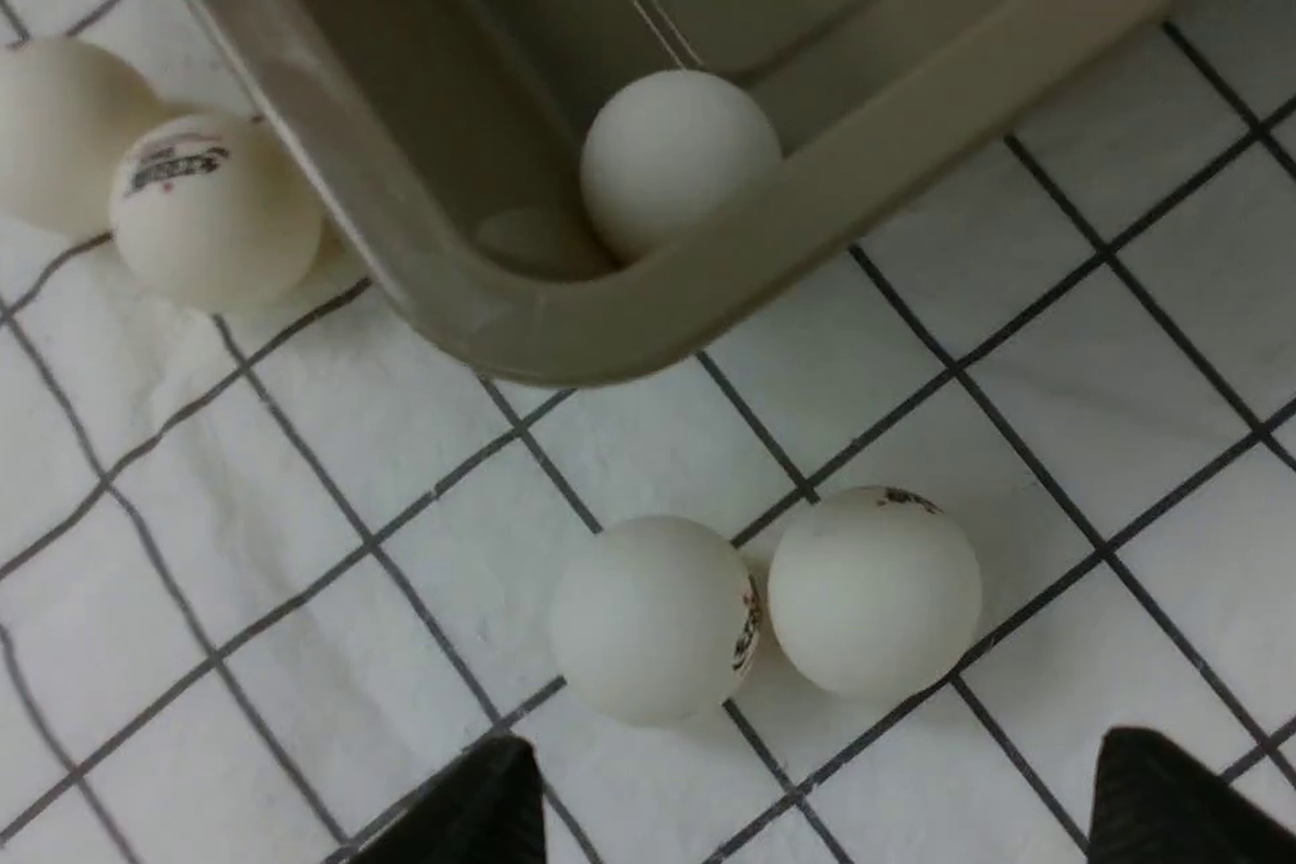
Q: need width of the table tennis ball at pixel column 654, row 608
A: 39 millimetres
